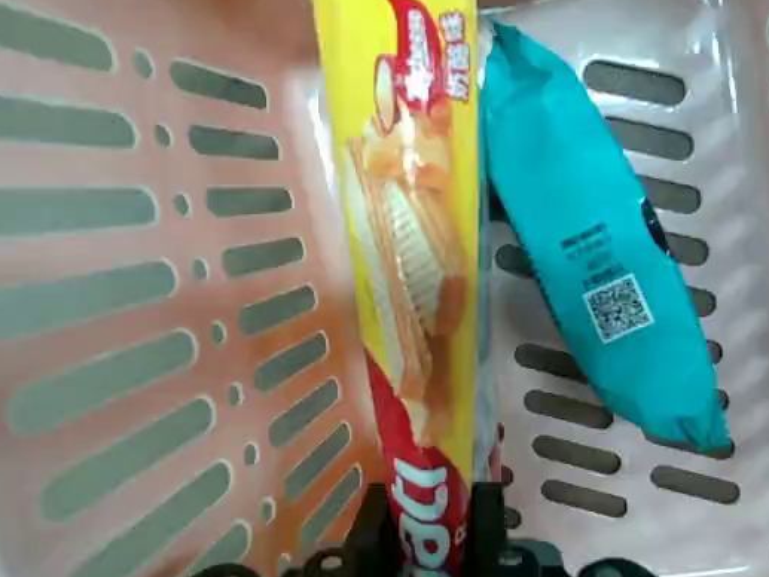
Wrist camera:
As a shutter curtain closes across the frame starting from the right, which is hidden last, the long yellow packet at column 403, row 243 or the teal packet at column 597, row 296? the long yellow packet
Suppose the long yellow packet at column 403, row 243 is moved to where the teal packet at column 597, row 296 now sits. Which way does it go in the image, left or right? right
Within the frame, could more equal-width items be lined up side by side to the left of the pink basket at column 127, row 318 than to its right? no
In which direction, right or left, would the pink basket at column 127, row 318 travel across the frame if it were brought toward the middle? right
